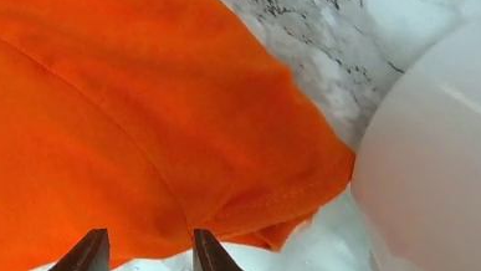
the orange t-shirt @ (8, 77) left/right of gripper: Left.
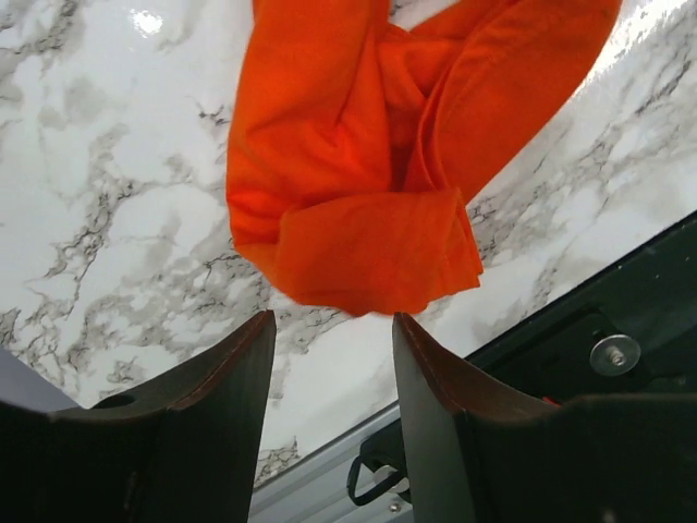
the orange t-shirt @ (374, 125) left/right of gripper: Right.
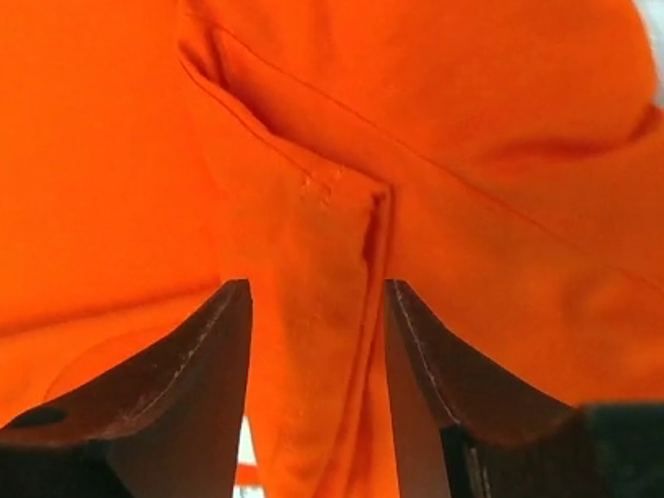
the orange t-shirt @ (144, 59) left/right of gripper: Left.
